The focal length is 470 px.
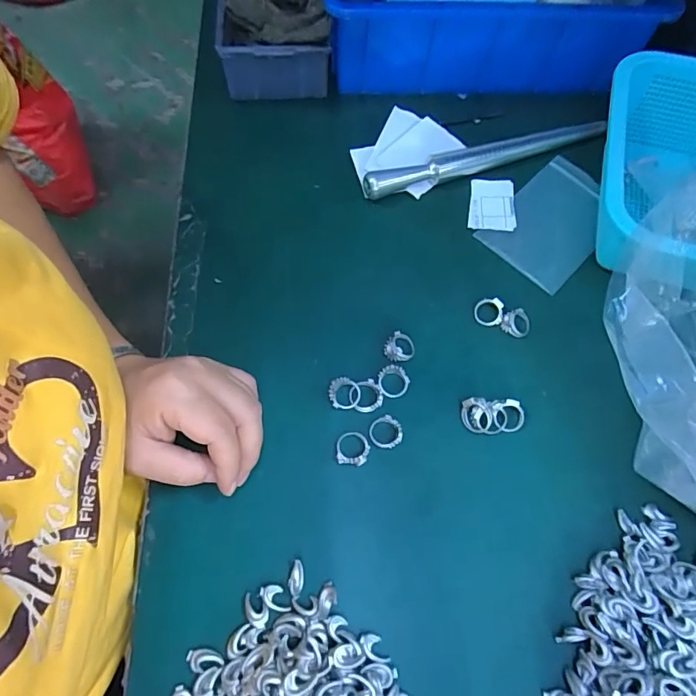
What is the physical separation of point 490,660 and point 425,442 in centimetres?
13.2

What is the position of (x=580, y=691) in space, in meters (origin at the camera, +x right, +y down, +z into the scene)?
(0.131, 0.193, 0.264)

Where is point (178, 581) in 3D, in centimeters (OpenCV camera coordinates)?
(-10.2, 14.1, 28.2)

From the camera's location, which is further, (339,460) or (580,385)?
(580,385)

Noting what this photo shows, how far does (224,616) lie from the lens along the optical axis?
0.275 metres

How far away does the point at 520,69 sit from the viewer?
16.60 inches

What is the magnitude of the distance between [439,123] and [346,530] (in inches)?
13.83

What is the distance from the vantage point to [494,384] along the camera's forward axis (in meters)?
0.339

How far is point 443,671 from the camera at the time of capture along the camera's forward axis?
274 mm

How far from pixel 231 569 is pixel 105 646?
8.2 cm

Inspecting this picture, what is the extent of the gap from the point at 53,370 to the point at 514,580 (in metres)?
0.283

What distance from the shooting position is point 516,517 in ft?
1.012

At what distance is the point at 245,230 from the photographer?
387 mm

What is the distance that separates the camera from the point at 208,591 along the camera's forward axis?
0.281 meters

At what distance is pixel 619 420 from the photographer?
1.110 ft

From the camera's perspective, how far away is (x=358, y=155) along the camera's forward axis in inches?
16.00

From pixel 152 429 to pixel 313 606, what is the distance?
0.141 m

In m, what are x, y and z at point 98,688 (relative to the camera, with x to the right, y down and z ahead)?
(-0.150, 0.204, 0.282)

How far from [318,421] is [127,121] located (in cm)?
160.6

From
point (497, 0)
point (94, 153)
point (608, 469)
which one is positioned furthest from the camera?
point (94, 153)

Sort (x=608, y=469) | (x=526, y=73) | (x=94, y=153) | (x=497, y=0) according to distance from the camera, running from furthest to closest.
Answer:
(x=94, y=153)
(x=526, y=73)
(x=497, y=0)
(x=608, y=469)

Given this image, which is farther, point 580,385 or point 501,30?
point 501,30

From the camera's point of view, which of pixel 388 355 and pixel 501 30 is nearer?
pixel 388 355
